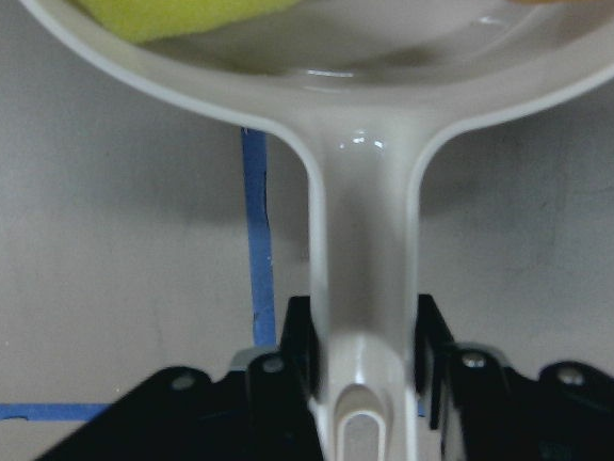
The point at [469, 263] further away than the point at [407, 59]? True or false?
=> true
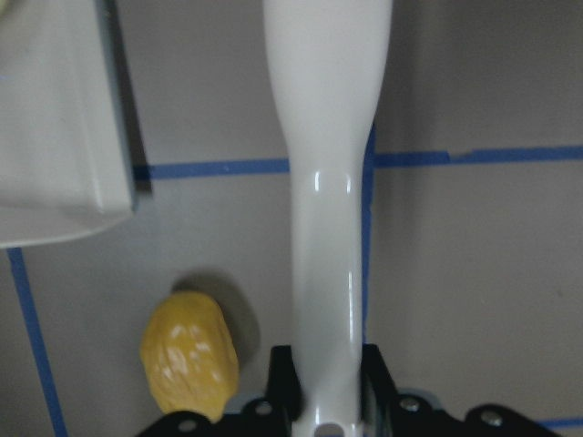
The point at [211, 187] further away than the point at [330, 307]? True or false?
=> true
